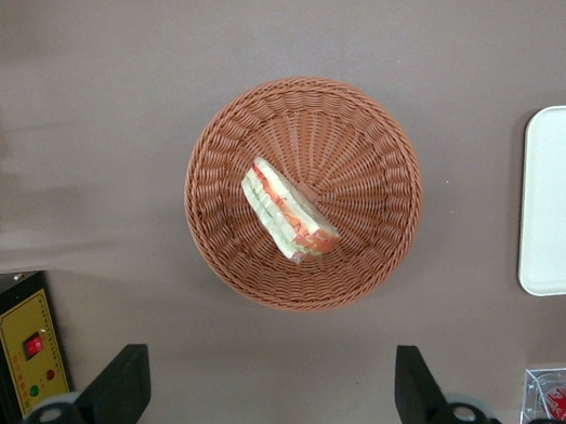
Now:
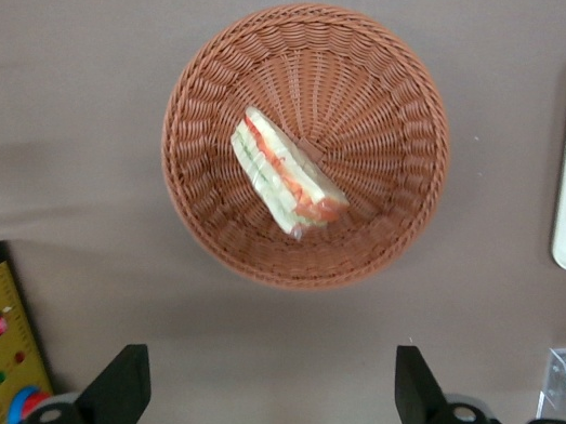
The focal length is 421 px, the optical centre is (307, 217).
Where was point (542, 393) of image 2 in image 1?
[522, 411]
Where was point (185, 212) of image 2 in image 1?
[202, 244]
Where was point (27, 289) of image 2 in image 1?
[59, 314]
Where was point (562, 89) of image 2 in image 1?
[516, 141]
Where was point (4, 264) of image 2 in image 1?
[42, 291]
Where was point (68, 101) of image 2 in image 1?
[107, 152]
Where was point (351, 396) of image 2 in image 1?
[346, 415]
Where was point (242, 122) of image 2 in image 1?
[251, 169]
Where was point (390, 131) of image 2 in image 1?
[374, 176]
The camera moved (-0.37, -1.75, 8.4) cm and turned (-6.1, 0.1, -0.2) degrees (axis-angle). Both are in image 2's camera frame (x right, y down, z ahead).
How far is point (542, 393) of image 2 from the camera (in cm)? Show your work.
In image 1: (522, 411)
Lens distortion: small
Corrected for the turn = (522, 411) rotated by (6.1, -0.1, 0.2) degrees = (512, 360)
Disparity in y = 360 - 393 = -33 px
Pixels from centre = 360 - 217 = 143 px
Depth = (focal length * move down - pixels from centre * move ahead) / disparity = (421 * (-1.75) - 143 * 8.4) / (-33) = (-736.75 - 1201.2) / (-33) = -1937.95 / (-33) = 58.7 cm
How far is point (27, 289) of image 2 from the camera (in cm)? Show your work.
In image 1: (59, 314)
Lens distortion: small
Corrected for the turn = (59, 314) rotated by (6.1, -0.1, 0.2) degrees = (62, 267)
Disparity in x = 62 - 27 = 35 px
Pixels from centre = 62 - 307 = -245 px
Depth = (focal length * move right - pixels from centre * move ahead) / disparity = (421 * (-0.37) - (-245) * 8.4) / 35 = (-155.77 - (-2058)) / 35 = 1902.23 / 35 = 54.3 cm
